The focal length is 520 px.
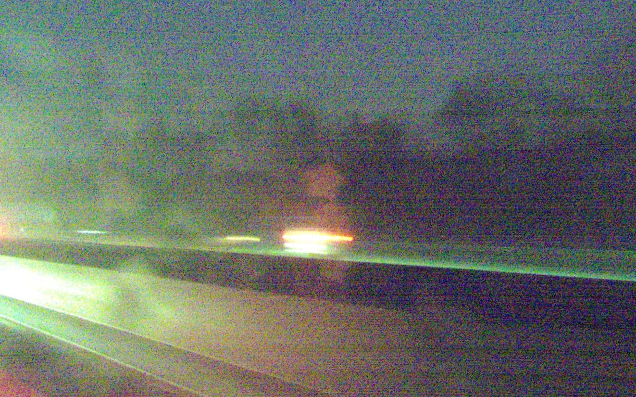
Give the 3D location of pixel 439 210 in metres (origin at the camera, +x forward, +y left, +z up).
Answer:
(38.81, -9.30, -0.93)

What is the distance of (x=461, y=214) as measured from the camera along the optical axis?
3708cm

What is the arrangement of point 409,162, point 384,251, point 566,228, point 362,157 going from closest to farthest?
point 384,251, point 566,228, point 409,162, point 362,157

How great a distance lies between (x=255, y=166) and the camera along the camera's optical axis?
200ft

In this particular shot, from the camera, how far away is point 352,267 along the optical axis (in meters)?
5.96

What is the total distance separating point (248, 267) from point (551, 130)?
35774mm

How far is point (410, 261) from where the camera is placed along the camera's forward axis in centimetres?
541

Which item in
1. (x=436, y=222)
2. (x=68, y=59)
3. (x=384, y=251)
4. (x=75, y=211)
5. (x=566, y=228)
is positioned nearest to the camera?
(x=68, y=59)

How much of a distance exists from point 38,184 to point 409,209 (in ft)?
200

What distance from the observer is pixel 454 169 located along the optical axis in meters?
41.1

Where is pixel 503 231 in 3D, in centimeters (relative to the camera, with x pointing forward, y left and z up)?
(3331, -1227, -213)

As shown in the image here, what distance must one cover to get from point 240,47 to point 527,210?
111 ft

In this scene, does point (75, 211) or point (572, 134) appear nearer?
point (572, 134)

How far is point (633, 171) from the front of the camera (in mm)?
30776

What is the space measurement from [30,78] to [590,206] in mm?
32965

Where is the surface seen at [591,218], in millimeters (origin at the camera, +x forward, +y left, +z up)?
(28459, -15649, -1108)

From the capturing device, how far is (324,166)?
155 feet

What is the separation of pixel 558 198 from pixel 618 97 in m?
6.65

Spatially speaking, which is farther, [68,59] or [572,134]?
[572,134]

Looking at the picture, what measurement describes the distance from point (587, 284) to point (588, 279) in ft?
0.15

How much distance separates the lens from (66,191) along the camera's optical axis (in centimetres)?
7705

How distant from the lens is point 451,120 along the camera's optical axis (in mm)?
42092

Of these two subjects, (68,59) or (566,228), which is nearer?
(68,59)
